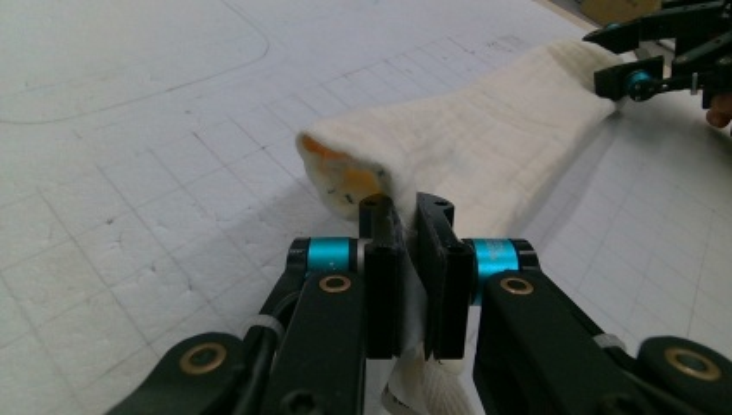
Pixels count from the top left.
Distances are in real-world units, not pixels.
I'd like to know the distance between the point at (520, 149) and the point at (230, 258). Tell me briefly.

About 165 mm, straight-line.

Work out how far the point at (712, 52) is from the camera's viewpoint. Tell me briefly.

Estimated at 236 mm.

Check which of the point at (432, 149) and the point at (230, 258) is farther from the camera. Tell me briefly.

The point at (432, 149), by depth.

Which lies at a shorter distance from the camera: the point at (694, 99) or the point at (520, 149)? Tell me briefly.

Should be the point at (520, 149).

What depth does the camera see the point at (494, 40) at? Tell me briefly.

About 317 mm.

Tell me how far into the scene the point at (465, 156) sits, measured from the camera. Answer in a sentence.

The camera is 199 mm from the point at (465, 156).

